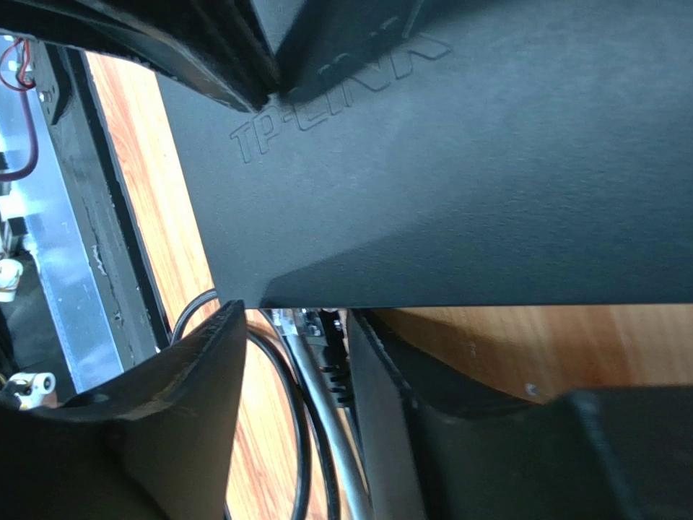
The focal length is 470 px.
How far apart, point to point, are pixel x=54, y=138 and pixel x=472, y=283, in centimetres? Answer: 43.3 centimetres
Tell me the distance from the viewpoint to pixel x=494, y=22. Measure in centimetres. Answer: 7.2 centimetres
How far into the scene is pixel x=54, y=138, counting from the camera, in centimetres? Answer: 39.3 centimetres
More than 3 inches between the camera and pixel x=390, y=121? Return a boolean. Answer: true
